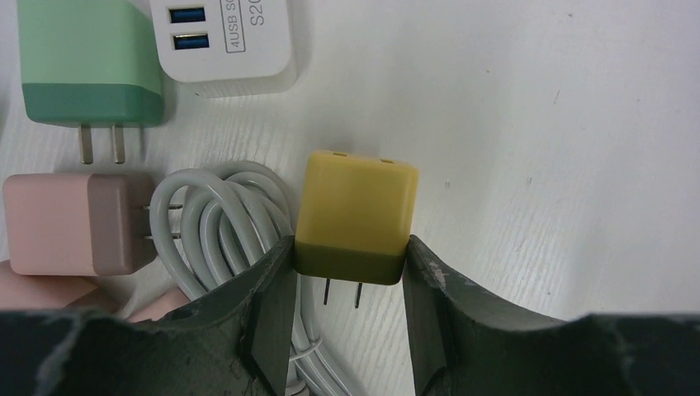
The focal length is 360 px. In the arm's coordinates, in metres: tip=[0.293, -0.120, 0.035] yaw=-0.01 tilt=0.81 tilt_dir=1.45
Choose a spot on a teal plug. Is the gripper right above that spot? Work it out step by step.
Teal plug: pixel (88, 53)
Spot straight below the gripper: (351, 243)
Gap right in the image ≈ -0.098 m
Gap up in the image ≈ 0.075 m
Image right, in the arm's axes = (cos(yaw), sin(yaw)) = (cos(-0.01), sin(-0.01)) = (1.000, -0.010)
Image up, in the arm's axes = (-sin(yaw), cos(yaw)) = (0.010, 1.000)
Move = gap right × image right + gap up × image up = -0.098 × (1.000, -0.010) + 0.075 × (0.010, 1.000) = (-0.097, 0.076) m
New position = tip + move = (0.293, -0.120) + (-0.097, 0.076) = (0.196, -0.044) m
Distance to move = √((-0.097)² + 0.076²) = 0.123 m
Lined up (within 0.02 m)? 0.123 ≥ 0.02, so no
